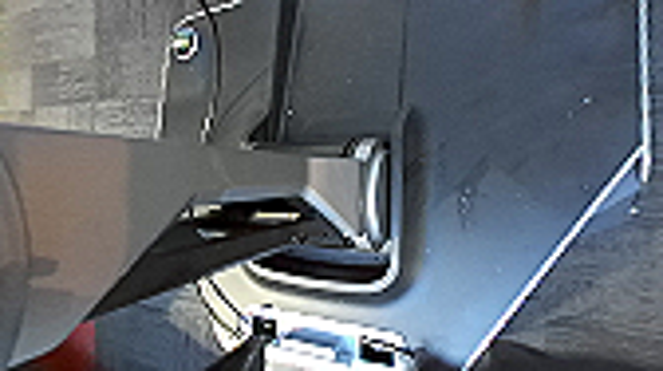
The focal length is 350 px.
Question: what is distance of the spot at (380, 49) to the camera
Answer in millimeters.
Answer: 490 millimeters or so.

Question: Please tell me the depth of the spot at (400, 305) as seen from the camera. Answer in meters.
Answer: It's roughly 0.408 meters from the lens.

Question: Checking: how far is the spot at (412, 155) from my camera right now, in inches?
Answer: It's 16.4 inches away.

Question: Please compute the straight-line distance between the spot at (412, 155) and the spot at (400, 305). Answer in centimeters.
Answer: It's about 18.0 centimeters.

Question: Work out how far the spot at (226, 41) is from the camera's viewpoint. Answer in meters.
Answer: Around 0.553 meters.

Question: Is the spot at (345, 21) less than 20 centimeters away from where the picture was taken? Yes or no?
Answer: No.

